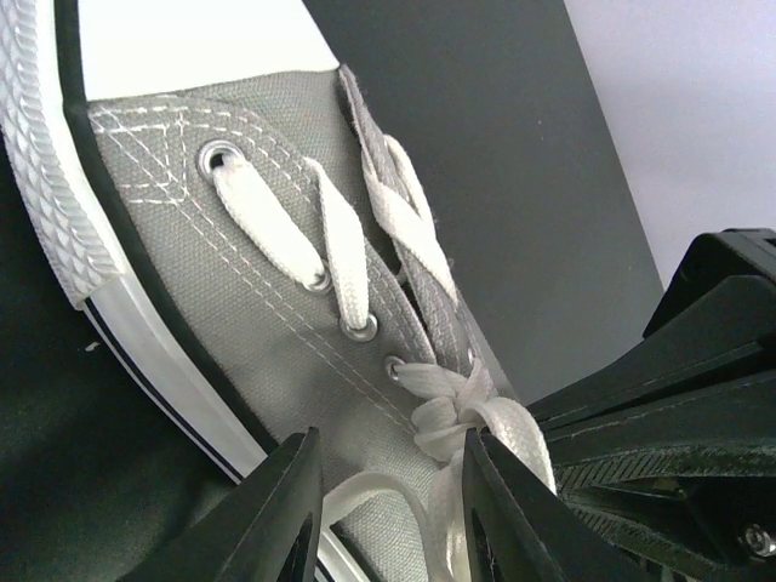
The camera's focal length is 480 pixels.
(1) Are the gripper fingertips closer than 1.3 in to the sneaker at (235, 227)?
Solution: Nope
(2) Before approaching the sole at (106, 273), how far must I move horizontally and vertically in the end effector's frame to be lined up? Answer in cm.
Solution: left by 5.7 and up by 3.4
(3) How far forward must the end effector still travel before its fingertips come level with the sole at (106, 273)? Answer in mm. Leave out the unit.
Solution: 14
